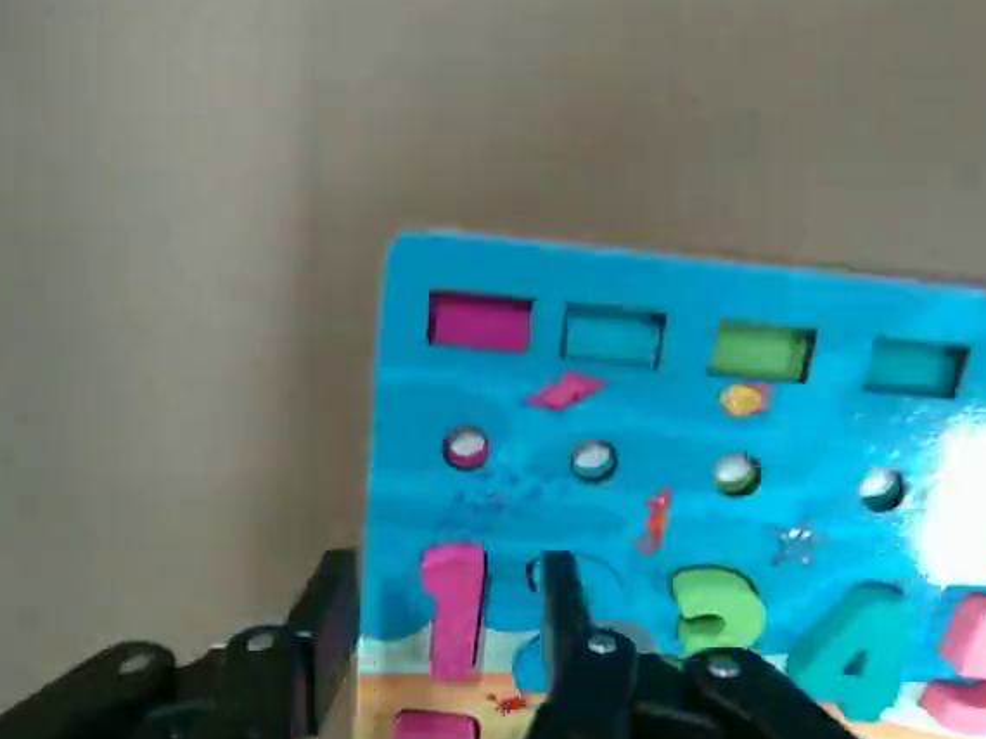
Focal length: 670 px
Determine how far the end effector tips are from the board at (779, 461). I need it in meters. 0.088
